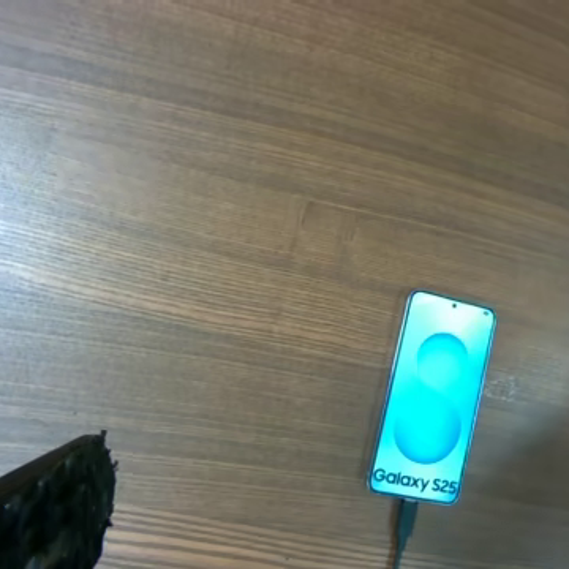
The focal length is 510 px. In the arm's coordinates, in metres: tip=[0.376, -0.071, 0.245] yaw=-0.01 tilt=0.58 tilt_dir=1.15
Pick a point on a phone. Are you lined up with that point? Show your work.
Phone: pixel (446, 332)
Spot straight below the gripper: (261, 361)
Error right in the picture ≈ 0.132 m
Error up in the picture ≈ 0.020 m
Picture right, in the arm's axes = (cos(yaw), sin(yaw)) = (cos(-0.01), sin(-0.01)) = (1.000, -0.010)
Picture up, in the arm's axes = (-sin(yaw), cos(yaw)) = (0.010, 1.000)
Move = error right * picture right + error up * picture up = 0.132 * (1.000, -0.010) + 0.020 * (0.010, 1.000) = (0.132, 0.019) m
New position = tip + move = (0.376, -0.071) + (0.132, 0.019) = (0.508, -0.052) m
Length of the move = sqrt(0.132^2 + 0.019^2) = 0.133 m
Lined up (within 0.02 m)? 0.133 >= 0.02, so no
